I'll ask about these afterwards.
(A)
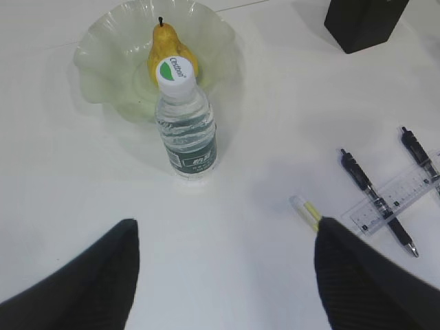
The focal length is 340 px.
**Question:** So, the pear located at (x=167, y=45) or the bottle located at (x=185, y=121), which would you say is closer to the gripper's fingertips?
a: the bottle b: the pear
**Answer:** a

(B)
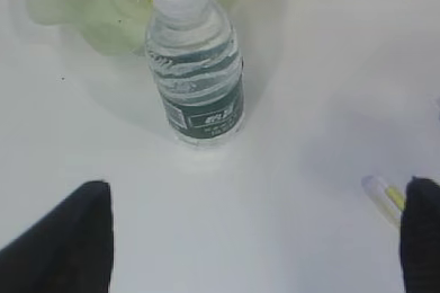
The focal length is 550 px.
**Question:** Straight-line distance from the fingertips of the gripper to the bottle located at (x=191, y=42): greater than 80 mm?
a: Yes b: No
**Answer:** a

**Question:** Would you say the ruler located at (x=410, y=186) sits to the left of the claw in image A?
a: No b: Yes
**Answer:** a

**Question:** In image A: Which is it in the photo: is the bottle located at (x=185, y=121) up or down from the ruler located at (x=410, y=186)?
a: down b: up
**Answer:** b

